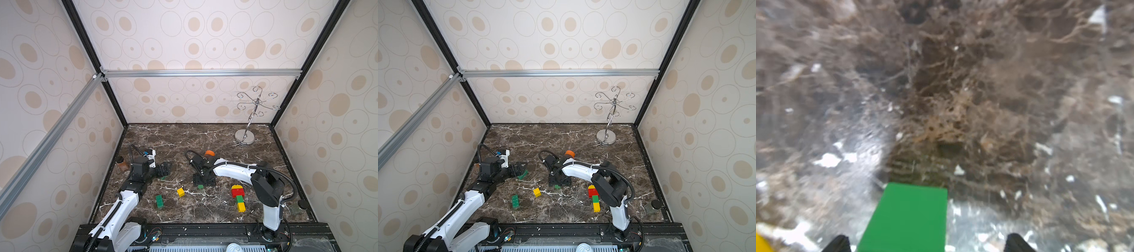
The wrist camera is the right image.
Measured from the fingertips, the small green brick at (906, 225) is 21 mm away.
